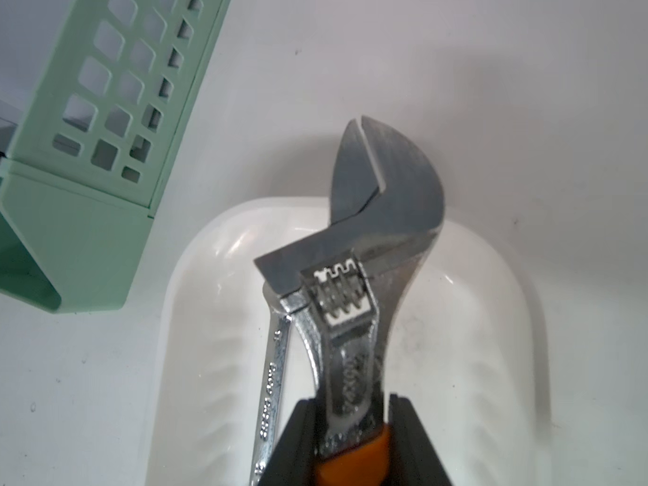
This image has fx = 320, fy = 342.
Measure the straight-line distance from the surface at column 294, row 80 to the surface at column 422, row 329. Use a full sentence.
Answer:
The surface at column 294, row 80 and the surface at column 422, row 329 are 7.1 inches apart.
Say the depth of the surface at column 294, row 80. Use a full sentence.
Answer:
The distance between the camera and the surface at column 294, row 80 comes out to 8.9 inches.
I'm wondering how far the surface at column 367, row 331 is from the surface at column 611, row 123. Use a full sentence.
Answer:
As the crow flies, the surface at column 611, row 123 to the surface at column 367, row 331 is 8.4 inches.
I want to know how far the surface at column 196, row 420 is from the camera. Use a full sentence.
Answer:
The camera is separated from the surface at column 196, row 420 by 8.0 inches.
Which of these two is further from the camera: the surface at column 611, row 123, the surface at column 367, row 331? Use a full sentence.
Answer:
Of the surface at column 611, row 123 and the surface at column 367, row 331, the one farther from the camera is the surface at column 611, row 123.
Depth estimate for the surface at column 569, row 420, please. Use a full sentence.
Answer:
The distance from the camera to the surface at column 569, row 420 is 6.4 inches.
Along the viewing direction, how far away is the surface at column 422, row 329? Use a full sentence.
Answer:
The range from the camera to the surface at column 422, row 329 is 7.2 inches.
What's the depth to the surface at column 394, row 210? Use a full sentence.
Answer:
Relative to the camera, the surface at column 394, row 210 sits at a depth of 3.7 inches.
